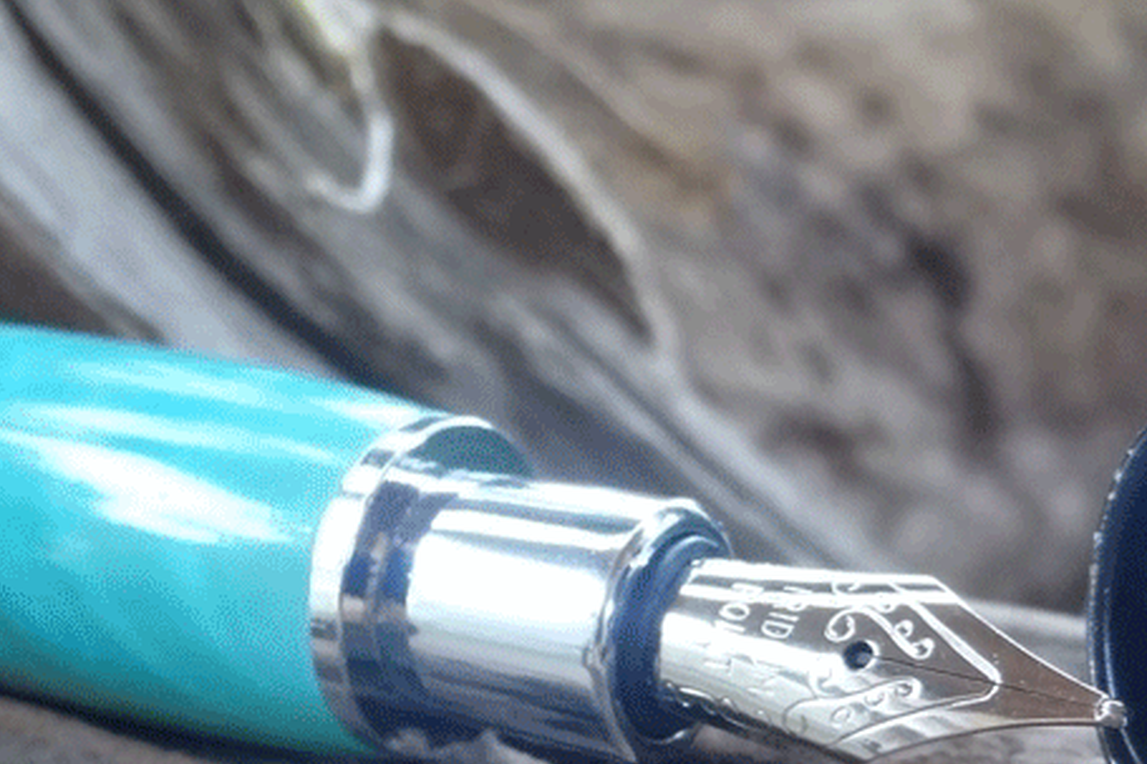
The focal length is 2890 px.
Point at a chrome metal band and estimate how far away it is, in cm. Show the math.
Position in the image: (492, 601)
Edge pixels: (316, 550), (649, 641)
Span in the image = √((649 - 316)² + (641 - 550)²) = 345 px
True span ≈ 1.1 cm
Depth = focal length · true span / span in the image = 2890 · 1.1 / 345 = 9.2 cm
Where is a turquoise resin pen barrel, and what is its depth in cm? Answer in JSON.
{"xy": [26, 500], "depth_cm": 10.6}
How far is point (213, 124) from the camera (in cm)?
13.9
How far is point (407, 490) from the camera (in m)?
0.100
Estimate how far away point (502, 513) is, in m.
0.096
